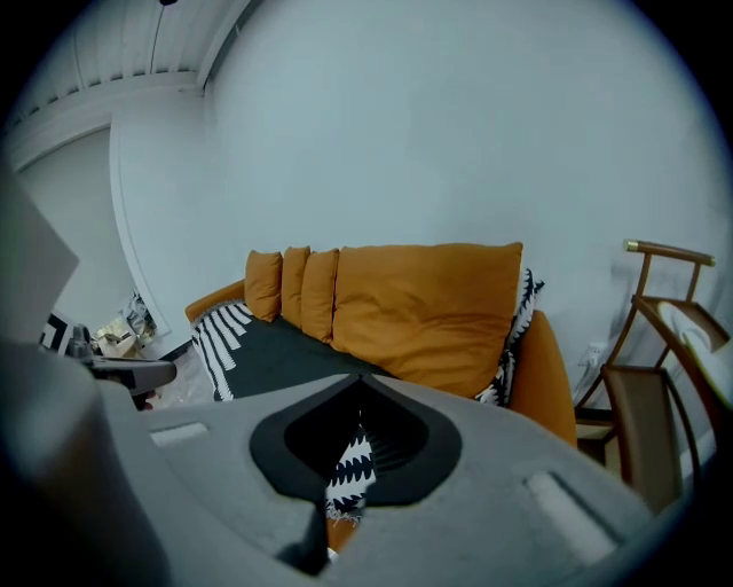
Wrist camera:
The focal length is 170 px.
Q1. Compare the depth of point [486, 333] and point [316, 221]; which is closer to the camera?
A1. point [486, 333]

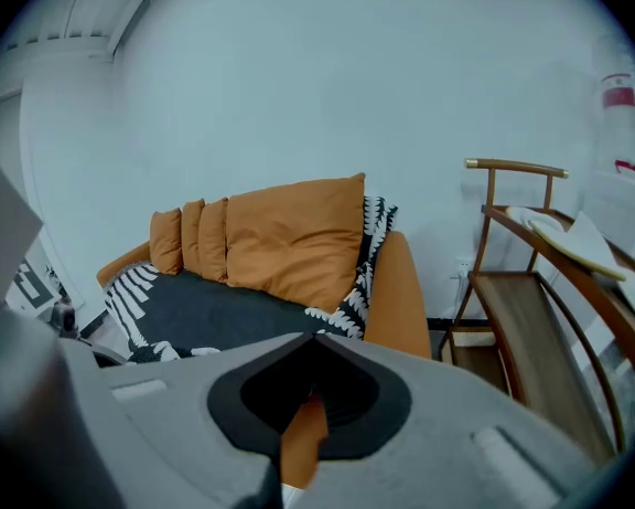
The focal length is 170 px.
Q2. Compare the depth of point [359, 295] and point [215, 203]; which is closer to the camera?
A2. point [359, 295]

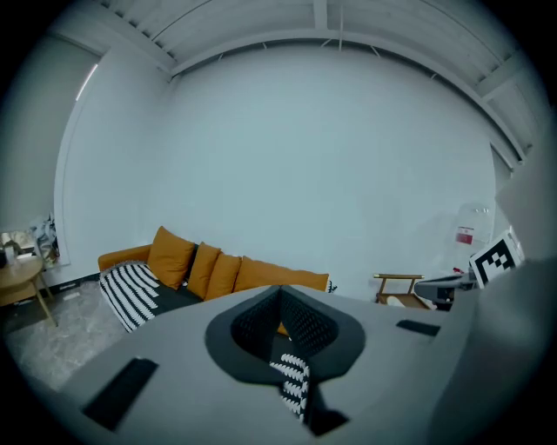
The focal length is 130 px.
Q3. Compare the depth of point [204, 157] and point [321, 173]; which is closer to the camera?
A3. point [321, 173]

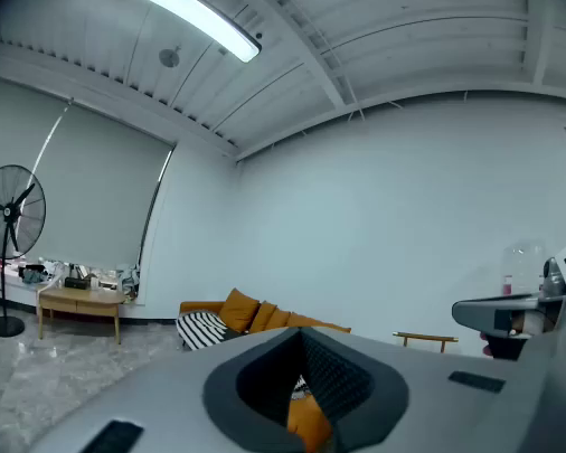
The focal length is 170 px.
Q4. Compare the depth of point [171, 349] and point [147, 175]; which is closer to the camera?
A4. point [171, 349]

